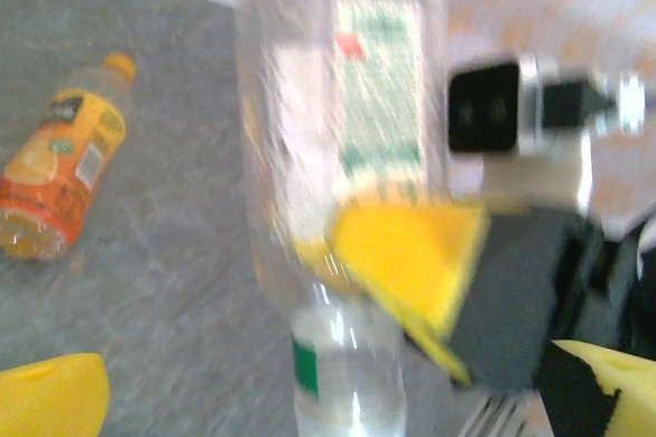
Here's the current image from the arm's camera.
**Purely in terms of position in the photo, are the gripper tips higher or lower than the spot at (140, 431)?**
Higher

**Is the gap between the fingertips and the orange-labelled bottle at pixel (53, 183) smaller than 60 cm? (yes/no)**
Yes

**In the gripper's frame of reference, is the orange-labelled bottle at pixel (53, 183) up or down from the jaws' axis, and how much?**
Down: 4.8 cm

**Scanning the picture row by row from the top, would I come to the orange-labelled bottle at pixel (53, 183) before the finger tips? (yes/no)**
Yes

